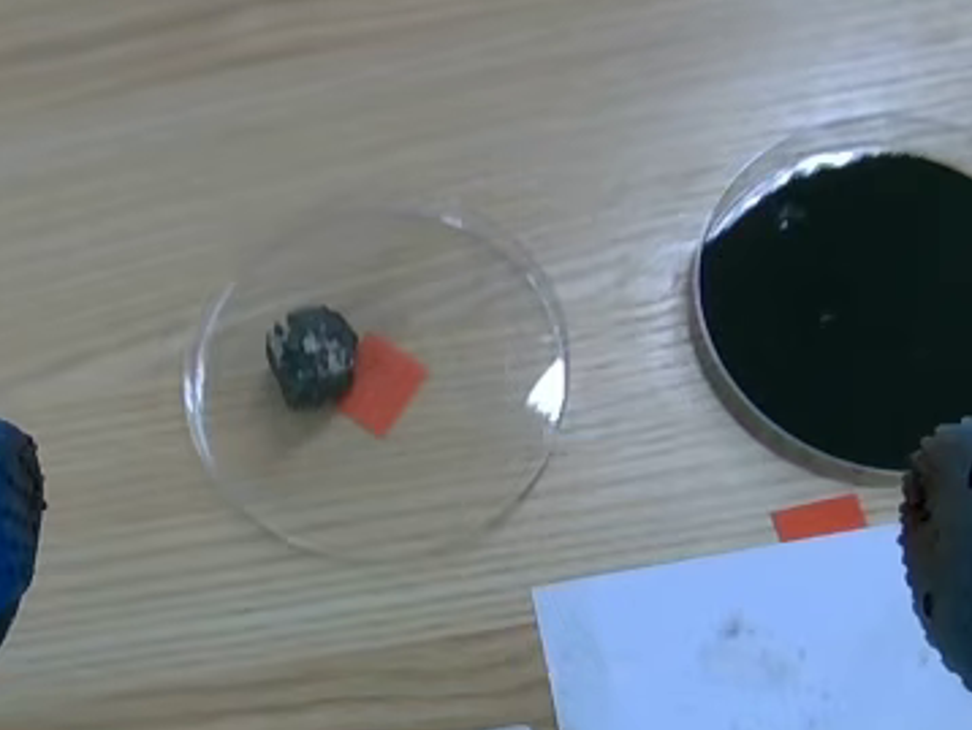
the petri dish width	9.4cm
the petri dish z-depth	26.2cm
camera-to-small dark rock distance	24.1cm
